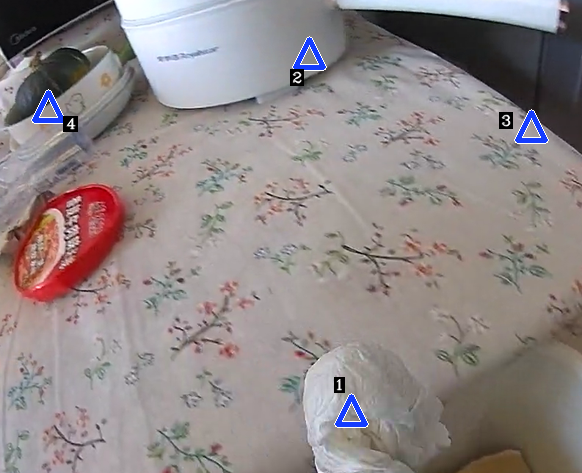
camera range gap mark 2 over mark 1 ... 12.2 in
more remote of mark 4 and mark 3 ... mark 4
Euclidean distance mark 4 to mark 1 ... 18.5 in
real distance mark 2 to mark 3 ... 8.4 in
